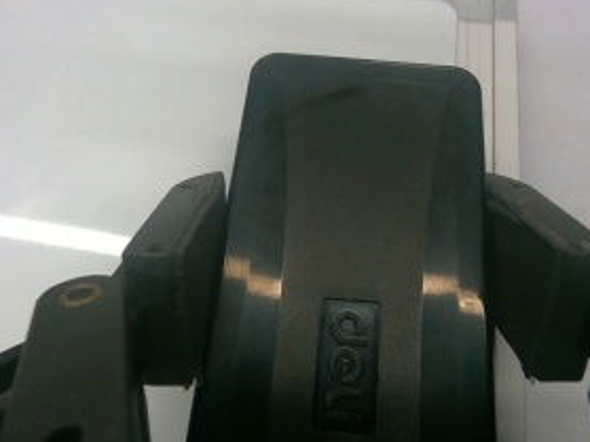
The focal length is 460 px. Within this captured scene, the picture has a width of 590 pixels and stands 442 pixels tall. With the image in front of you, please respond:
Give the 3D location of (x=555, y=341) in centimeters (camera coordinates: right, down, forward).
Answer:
(4.1, 1.9, 7.0)

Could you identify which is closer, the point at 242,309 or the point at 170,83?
the point at 242,309

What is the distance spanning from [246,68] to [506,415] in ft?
0.374

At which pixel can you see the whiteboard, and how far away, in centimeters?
(81, 96), 13.8 centimeters

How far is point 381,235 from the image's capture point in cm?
8.0

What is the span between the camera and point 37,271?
121 mm

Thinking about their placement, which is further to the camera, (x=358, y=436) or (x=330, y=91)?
(x=330, y=91)

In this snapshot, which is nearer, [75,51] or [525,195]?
[525,195]

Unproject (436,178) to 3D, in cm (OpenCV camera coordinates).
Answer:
(2.6, -0.8, 8.3)

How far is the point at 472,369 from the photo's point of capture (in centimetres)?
7.1

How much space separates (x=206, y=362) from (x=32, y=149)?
93 mm

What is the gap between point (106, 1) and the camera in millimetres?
150

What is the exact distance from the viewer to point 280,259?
8.0 centimetres

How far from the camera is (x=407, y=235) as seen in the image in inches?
3.13

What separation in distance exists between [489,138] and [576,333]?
0.067m

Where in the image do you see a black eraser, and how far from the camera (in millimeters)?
(358, 265), 78 millimeters

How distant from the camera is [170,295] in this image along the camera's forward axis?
6.8cm

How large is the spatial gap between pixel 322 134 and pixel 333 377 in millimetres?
44

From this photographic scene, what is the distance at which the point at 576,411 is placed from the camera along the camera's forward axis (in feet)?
0.351
